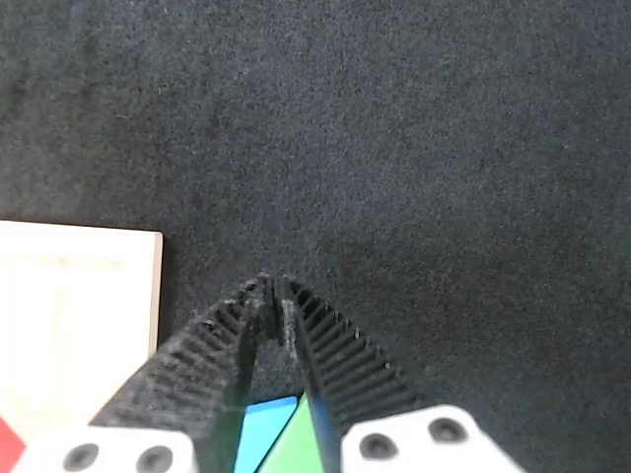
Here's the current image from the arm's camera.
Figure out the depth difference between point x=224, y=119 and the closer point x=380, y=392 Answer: about 0.069 m
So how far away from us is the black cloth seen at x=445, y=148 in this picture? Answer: about 0.157 m
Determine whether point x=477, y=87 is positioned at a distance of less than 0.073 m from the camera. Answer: no
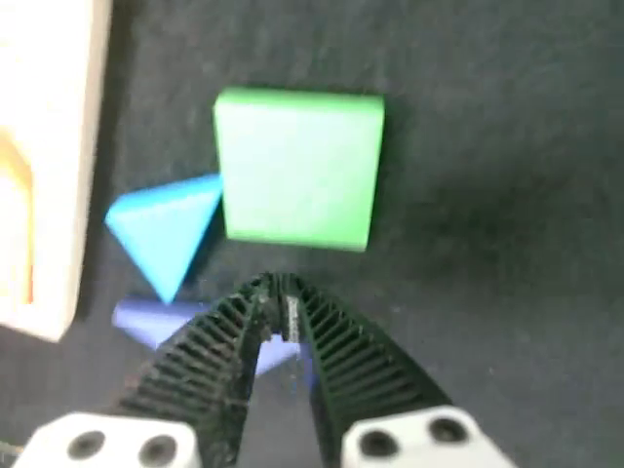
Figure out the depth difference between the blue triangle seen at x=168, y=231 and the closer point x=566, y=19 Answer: about 0.033 m
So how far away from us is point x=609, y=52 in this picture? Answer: about 0.090 m
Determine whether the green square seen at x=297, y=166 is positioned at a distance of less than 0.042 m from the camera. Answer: no
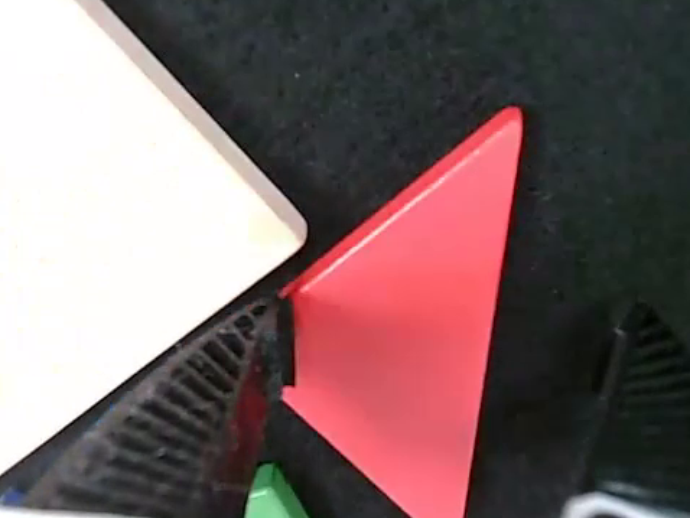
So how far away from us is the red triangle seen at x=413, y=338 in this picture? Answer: about 0.132 m
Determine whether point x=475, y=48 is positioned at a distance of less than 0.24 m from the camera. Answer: yes
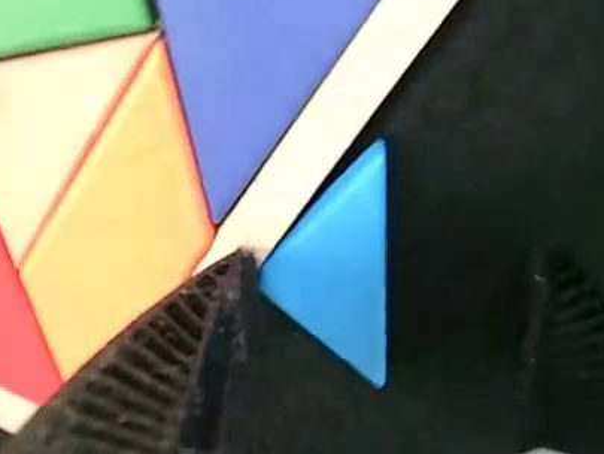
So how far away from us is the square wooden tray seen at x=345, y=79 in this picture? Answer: about 0.108 m
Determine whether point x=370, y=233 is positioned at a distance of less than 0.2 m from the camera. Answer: yes
